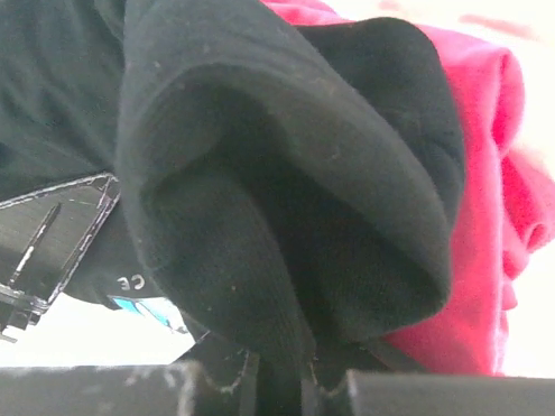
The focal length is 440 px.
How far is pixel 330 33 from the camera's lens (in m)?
0.115

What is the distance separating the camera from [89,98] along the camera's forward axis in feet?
0.645

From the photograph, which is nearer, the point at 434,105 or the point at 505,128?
the point at 434,105

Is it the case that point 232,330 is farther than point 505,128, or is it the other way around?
point 505,128

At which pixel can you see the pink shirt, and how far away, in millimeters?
(487, 182), 112 millimeters

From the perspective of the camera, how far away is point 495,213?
0.364ft

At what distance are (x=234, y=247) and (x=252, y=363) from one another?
0.070ft

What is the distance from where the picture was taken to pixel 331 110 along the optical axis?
0.257 ft

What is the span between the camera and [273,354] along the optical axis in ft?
0.262

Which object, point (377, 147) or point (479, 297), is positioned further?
point (479, 297)

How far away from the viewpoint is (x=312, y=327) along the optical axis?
0.093 meters

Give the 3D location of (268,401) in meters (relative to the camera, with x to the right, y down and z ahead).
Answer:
(-0.002, 0.035, 0.077)

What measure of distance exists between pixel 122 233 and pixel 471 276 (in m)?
0.189

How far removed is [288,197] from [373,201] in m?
0.017

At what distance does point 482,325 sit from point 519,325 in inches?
5.00

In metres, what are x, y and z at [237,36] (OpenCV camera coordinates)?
(-0.007, -0.032, 0.083)

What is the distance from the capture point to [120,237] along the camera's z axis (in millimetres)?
242

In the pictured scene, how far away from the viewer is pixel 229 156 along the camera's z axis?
0.086 metres
